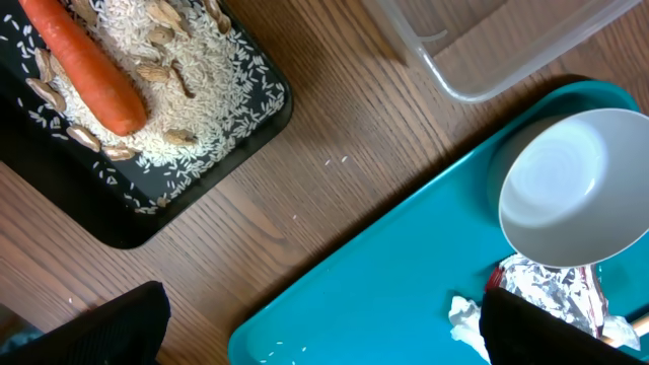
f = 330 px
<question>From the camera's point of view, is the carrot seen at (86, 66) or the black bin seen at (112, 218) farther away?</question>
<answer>the black bin</answer>
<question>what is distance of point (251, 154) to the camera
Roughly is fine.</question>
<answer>25 centimetres</answer>
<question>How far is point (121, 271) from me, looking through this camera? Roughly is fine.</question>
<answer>30 centimetres</answer>
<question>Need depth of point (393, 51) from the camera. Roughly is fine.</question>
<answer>24 centimetres</answer>
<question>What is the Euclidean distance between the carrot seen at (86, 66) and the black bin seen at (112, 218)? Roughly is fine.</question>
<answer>12 centimetres</answer>
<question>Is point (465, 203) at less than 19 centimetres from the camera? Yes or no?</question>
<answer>no</answer>
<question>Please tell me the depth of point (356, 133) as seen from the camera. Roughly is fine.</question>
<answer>26 centimetres</answer>
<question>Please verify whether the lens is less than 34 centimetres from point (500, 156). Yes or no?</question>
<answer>yes</answer>
